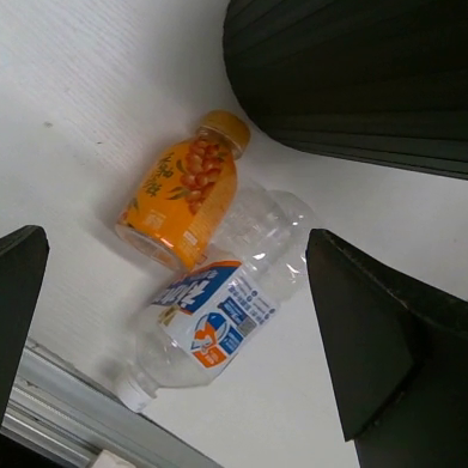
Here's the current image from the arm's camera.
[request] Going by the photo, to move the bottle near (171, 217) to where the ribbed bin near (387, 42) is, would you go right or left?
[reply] right
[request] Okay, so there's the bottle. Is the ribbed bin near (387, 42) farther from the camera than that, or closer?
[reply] closer
